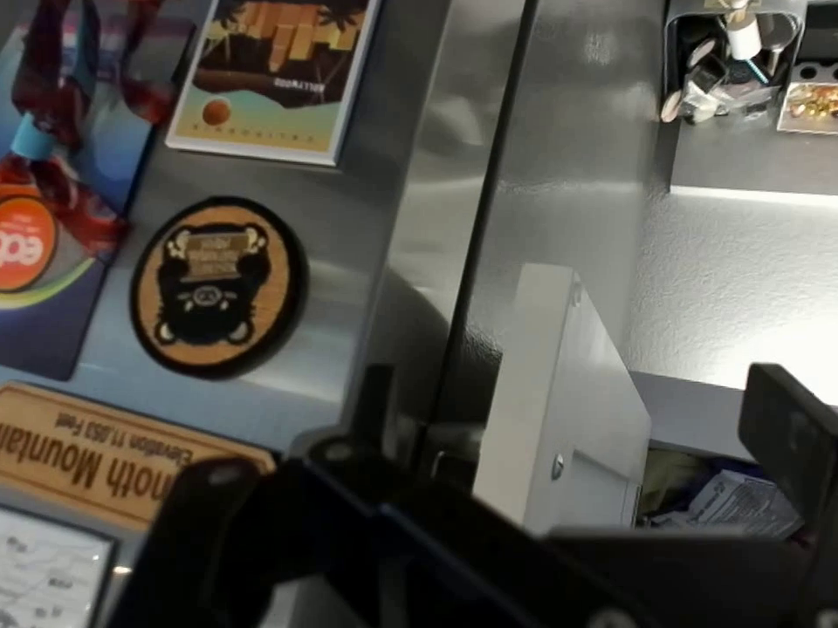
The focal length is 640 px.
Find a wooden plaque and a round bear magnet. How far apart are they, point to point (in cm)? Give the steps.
Wooden plaque: at (83, 444), depth ≈ 20.0 cm
Round bear magnet: at (220, 288), depth ≈ 20.4 cm
Offset across the image ≈ 6.4 cm
Depth offset = 20.4 - 20.0 = 0.4 cm
Straight-line distance = √(offset across the image² + depth offset²) = √(6.4² + 0.4²) = 6.4 cm
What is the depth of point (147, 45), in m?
0.235
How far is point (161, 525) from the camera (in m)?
0.095
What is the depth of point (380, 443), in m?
0.126
